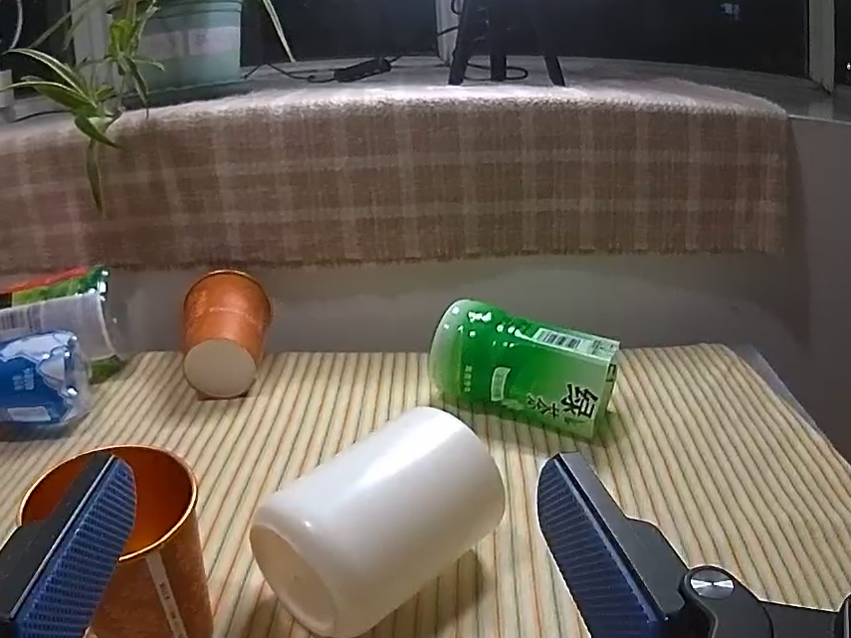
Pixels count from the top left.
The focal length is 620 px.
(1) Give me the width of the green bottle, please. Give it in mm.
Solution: ~62 mm.
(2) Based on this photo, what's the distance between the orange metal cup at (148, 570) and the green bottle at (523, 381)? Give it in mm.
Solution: ~250 mm.
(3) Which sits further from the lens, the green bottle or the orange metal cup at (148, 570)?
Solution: The green bottle.
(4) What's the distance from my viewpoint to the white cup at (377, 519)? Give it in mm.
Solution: ~225 mm.
